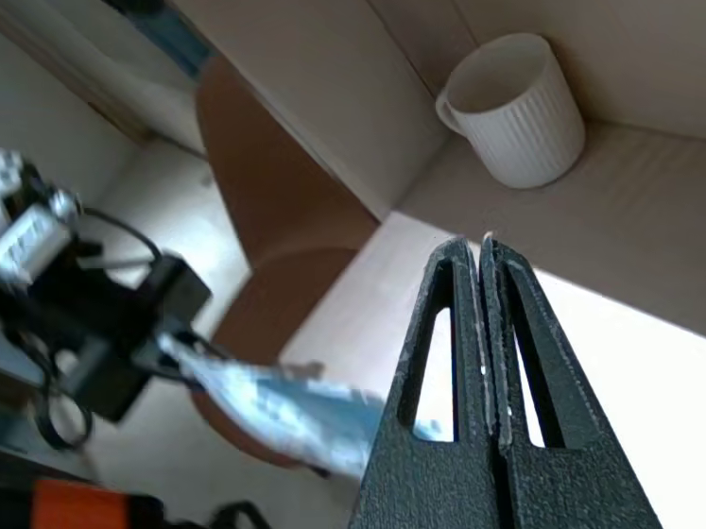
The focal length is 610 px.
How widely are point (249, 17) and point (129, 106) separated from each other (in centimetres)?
231.3

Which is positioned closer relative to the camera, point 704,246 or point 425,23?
point 704,246

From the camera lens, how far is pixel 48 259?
37.1 cm

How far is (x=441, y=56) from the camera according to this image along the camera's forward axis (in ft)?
1.931

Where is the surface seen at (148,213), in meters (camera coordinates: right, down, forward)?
(-0.812, -0.208, 2.580)

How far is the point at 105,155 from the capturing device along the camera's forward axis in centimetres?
266.0

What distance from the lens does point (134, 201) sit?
2.793m

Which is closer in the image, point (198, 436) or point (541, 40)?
point (541, 40)

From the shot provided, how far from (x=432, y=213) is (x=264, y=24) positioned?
0.743ft

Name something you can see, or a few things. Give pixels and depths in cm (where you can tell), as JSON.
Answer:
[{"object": "ribbed white mug", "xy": [515, 114], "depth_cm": 46.5}, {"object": "printed bag", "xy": [288, 412]}]

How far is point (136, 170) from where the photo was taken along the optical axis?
9.579 ft

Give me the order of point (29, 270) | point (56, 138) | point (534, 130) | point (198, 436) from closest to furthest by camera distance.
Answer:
1. point (29, 270)
2. point (534, 130)
3. point (198, 436)
4. point (56, 138)

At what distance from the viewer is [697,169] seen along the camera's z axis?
1.469 feet

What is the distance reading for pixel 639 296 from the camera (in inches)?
16.40

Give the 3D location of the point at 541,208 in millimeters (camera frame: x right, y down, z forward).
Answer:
(163, -49, 515)

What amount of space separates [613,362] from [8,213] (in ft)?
1.284

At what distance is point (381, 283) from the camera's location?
22.72 inches

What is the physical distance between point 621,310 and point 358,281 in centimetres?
25.9
